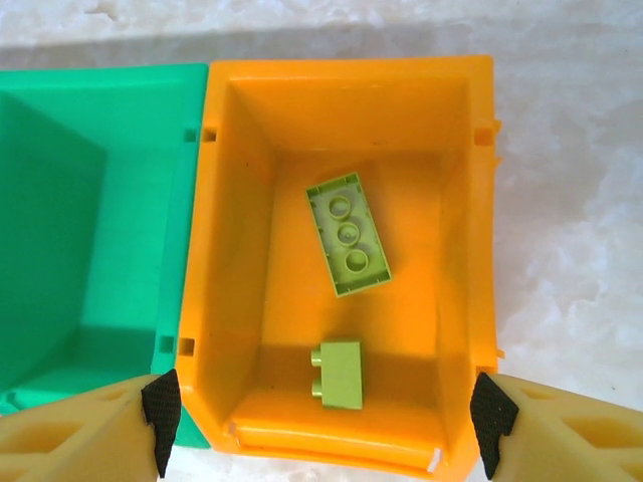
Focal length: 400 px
[request] Relative to the camera, is the spot at (x=171, y=296) nearer than the spot at (x=429, y=392)?
A) Yes B) No
[reply] A)
[request] Do you think the spot at (x=74, y=48) or the spot at (x=214, y=242) is closer to the camera?
A) the spot at (x=74, y=48) B) the spot at (x=214, y=242)
[reply] B)
[request] Which object has the greater depth, the spot at (x=299, y=86) or the spot at (x=29, y=271)?
A) the spot at (x=299, y=86) B) the spot at (x=29, y=271)
[reply] B)
[request] How far is it from the spot at (x=74, y=48) over to the spot at (x=299, y=86)?
A) 38.1 cm B) 22.1 cm
[reply] B)
[request] Distance of the spot at (x=263, y=363) from the lens?
A) 22.5 cm B) 15.2 cm
[reply] A)
[request] Can you measure the spot at (x=214, y=242) to the spot at (x=29, y=271)?
A) 5.2 cm B) 3.3 cm C) 8.1 cm D) 12.6 cm
[reply] D)
[request] In three-dimensional space, how far apart are the spot at (x=263, y=363) and the spot at (x=171, y=296)?
A) 15.7 cm B) 8.4 cm
[reply] B)
